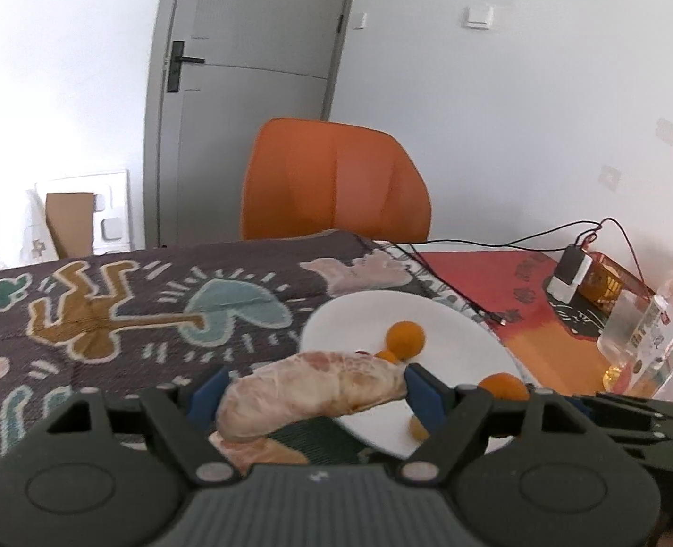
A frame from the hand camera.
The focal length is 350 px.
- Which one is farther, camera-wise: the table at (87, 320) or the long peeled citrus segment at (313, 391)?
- The table
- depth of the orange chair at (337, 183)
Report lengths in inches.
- ~31.7 inches
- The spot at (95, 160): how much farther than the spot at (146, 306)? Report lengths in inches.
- ~35.5 inches
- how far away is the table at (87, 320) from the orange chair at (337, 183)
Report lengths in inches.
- ~25.0 inches
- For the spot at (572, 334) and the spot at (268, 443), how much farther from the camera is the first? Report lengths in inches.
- ~9.9 inches
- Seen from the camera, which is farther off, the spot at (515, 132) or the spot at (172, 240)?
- The spot at (172, 240)
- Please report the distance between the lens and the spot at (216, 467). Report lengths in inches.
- ~2.3 inches
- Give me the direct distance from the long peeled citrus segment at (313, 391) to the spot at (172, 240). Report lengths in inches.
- ~66.4 inches
